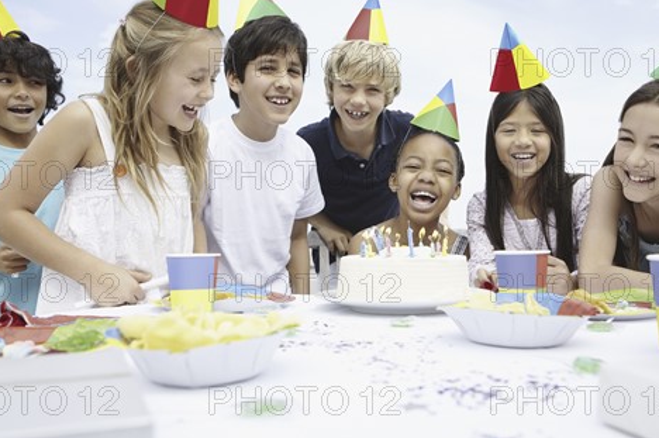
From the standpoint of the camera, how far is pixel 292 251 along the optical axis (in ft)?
7.14

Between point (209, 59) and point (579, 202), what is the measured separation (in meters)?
1.13

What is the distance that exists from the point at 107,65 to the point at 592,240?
4.09 feet

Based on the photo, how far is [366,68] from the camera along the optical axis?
2091mm

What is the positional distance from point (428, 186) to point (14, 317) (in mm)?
1350

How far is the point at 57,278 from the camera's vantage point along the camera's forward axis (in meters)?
1.46

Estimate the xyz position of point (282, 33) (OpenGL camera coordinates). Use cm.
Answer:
(-14, 55, -188)

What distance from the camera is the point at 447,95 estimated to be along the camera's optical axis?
2.05m

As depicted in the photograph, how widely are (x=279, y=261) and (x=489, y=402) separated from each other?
1.49 m

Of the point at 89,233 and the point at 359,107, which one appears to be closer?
the point at 89,233

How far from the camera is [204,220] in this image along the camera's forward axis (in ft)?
6.30

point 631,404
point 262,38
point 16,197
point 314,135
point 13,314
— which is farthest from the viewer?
point 314,135

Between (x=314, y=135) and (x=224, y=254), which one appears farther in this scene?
(x=314, y=135)

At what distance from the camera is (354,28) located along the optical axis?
2389 mm

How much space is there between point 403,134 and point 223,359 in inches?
71.8

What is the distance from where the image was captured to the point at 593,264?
4.82 feet

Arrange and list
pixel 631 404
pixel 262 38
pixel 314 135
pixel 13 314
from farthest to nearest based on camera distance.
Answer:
pixel 314 135 → pixel 262 38 → pixel 13 314 → pixel 631 404

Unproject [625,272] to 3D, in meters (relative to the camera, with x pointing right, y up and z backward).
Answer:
(0.65, -0.12, -1.38)

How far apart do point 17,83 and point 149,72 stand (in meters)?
0.71

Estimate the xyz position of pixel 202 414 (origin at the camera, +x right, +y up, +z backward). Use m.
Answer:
(-0.10, -0.16, -0.52)

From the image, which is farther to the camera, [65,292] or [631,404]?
[65,292]

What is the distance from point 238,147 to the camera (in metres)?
1.96

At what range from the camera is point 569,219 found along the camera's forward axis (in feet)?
6.03
